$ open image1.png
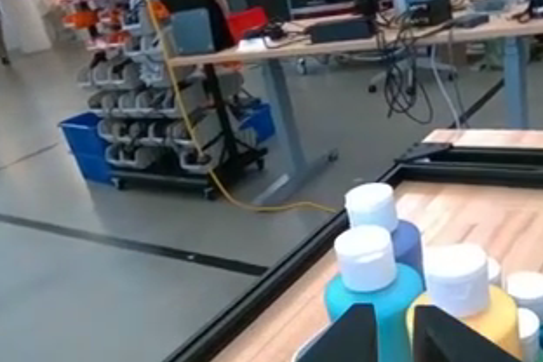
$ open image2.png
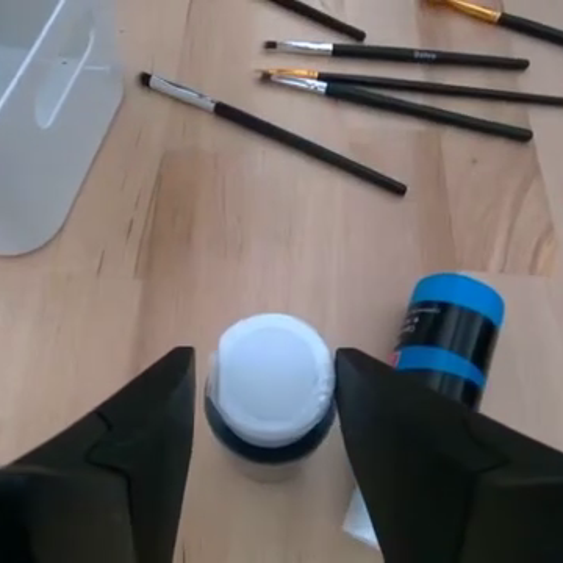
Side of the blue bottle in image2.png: right.
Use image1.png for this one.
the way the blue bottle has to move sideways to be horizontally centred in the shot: left.
